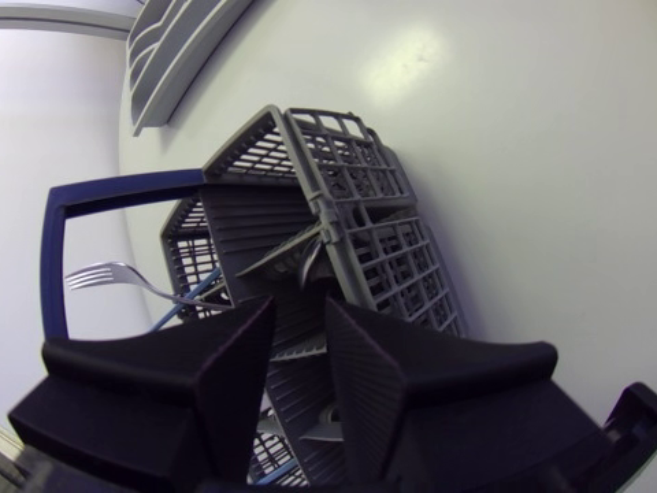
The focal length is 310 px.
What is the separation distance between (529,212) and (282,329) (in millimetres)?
166

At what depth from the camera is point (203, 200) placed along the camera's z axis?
6.38 inches

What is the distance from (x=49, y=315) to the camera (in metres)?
0.082

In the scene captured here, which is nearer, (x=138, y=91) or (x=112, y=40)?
(x=138, y=91)

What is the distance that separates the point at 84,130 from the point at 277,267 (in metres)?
0.834

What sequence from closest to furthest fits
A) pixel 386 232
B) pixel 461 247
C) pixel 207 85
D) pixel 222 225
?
pixel 386 232, pixel 222 225, pixel 461 247, pixel 207 85

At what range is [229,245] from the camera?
16.6 centimetres

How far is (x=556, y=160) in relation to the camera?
0.150m

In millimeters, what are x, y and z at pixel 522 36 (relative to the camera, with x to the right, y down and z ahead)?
(136, -136, 142)

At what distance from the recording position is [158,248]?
0.496 metres

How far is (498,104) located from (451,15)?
7.8 cm

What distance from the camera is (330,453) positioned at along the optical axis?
0.523ft

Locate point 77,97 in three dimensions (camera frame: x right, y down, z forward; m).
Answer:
(-0.729, -0.426, 0.607)

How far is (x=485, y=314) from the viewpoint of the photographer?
0.627 feet

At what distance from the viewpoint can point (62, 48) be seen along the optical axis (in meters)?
0.586

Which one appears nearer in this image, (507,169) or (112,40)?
(507,169)

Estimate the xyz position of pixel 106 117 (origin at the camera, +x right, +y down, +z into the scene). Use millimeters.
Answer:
(-640, -368, 672)

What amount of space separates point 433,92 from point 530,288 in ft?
0.486

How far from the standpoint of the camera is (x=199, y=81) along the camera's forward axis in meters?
0.366

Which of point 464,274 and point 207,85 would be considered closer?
point 464,274

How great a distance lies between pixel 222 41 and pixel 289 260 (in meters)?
0.341

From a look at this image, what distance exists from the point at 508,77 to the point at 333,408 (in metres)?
0.235

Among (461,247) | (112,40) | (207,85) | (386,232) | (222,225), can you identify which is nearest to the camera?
(386,232)
